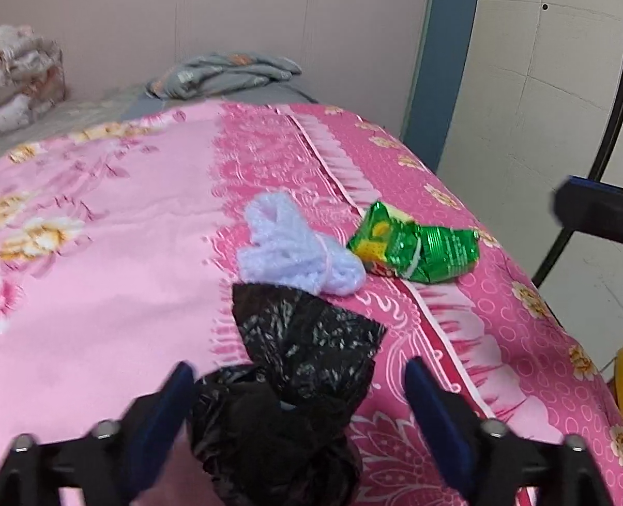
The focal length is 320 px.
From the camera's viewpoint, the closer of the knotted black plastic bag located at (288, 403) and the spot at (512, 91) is the knotted black plastic bag located at (288, 403).
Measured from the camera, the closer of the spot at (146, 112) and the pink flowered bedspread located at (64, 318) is the pink flowered bedspread located at (64, 318).
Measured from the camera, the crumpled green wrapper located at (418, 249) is 9 inches away.
